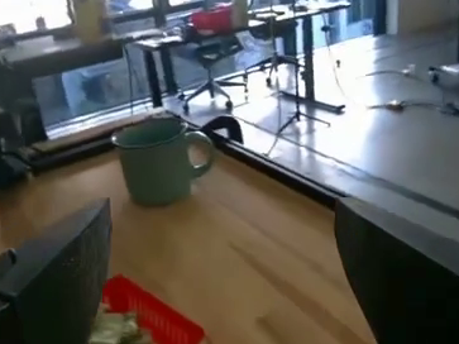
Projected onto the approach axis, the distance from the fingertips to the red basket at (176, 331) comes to 6 in.
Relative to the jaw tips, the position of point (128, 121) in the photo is higher.
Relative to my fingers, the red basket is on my left.
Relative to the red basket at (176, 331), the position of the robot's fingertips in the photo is higher.
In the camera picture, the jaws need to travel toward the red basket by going down.
